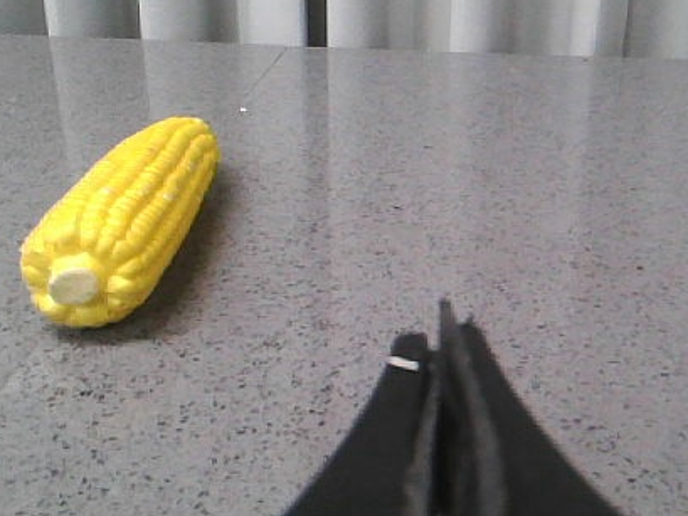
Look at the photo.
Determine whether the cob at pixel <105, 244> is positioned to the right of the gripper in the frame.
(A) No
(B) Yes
(A) No
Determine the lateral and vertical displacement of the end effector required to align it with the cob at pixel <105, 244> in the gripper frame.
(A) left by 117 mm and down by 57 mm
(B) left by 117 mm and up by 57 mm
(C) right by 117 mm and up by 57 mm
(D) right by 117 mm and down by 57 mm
(A) left by 117 mm and down by 57 mm
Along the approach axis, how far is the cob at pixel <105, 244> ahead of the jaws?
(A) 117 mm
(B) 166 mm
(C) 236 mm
(B) 166 mm
